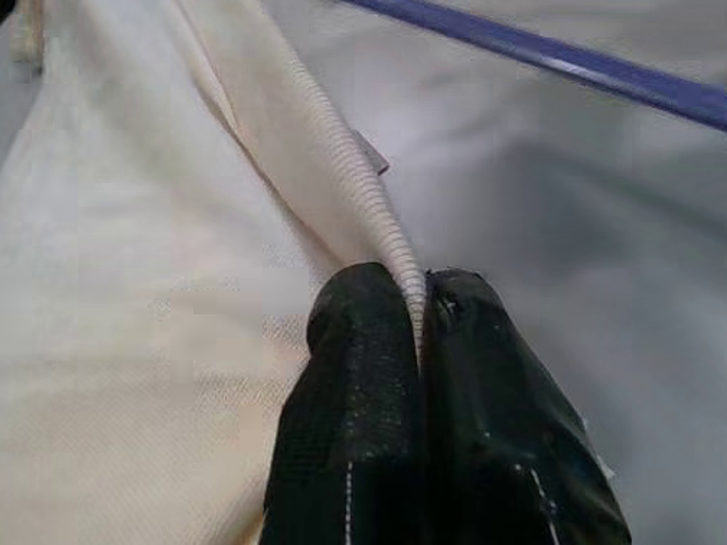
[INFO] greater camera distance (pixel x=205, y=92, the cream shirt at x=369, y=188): pixel x=205, y=92
